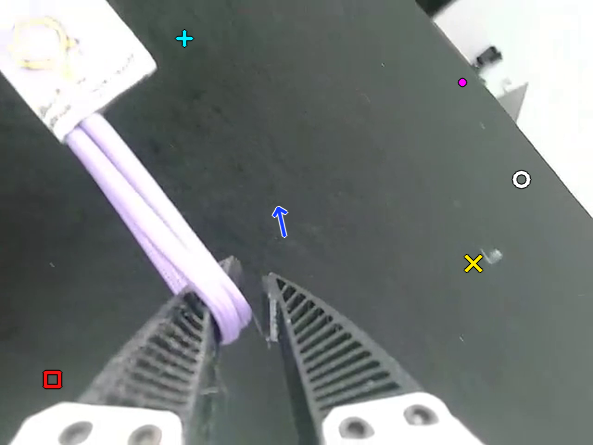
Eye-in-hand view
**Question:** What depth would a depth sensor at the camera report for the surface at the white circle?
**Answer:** 41.3 cm

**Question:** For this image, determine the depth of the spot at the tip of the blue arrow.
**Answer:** 26.7 cm

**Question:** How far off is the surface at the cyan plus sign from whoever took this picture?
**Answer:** 26.5 cm

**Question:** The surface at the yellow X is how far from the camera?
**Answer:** 34.5 cm

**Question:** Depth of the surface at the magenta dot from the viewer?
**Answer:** 40.5 cm

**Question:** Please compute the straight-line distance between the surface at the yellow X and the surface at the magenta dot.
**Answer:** 18.0 cm

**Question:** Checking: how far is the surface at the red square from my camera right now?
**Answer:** 18.7 cm

